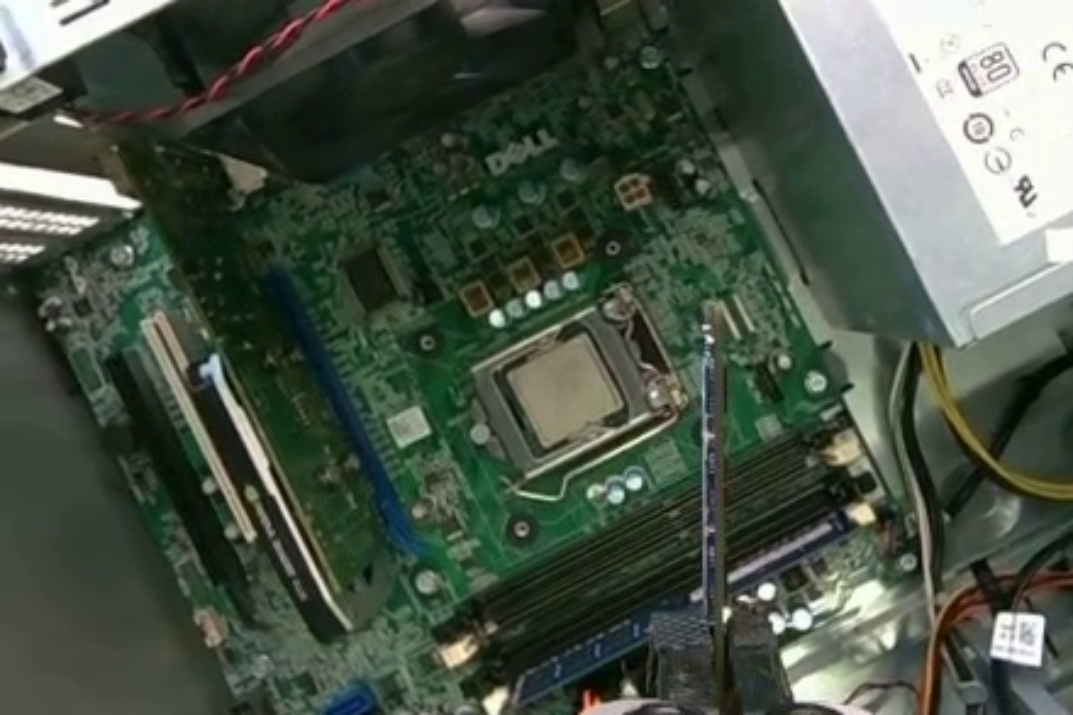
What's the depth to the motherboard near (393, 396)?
Somewhere near 34.8 centimetres.
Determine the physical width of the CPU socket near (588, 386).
6.7 centimetres wide.
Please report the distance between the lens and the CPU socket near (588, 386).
Looks like 34.4 centimetres.
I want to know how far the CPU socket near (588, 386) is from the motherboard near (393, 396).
My estimate is 7.1 centimetres.
